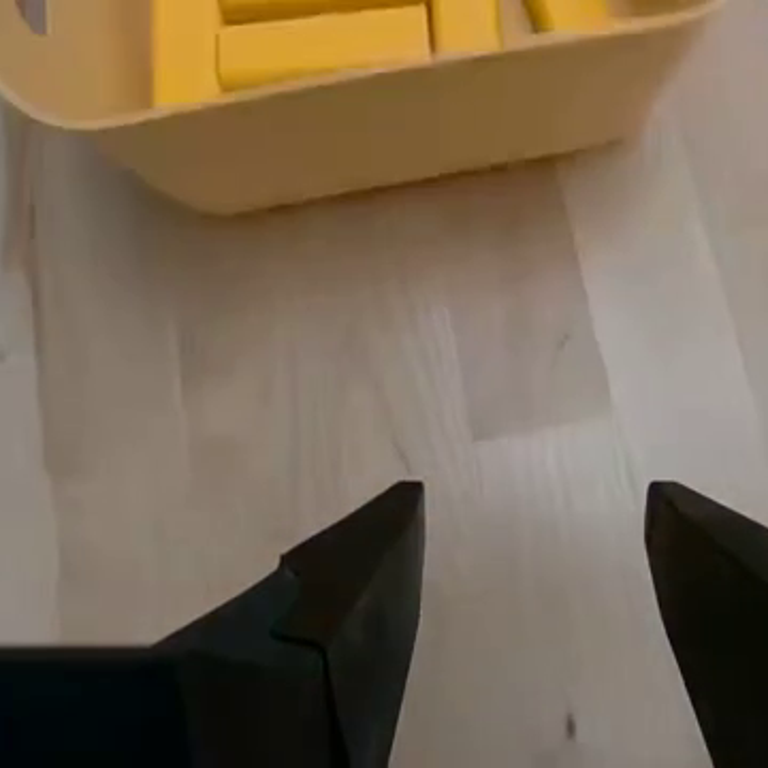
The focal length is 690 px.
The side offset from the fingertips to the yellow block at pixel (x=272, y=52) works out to 8 cm left.
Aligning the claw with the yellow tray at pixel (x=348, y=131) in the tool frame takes 5 cm left and 6 cm up.
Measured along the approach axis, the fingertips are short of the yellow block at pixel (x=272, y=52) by 16 cm.
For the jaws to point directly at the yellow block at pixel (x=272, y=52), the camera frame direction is up.
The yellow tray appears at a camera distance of 19 cm.
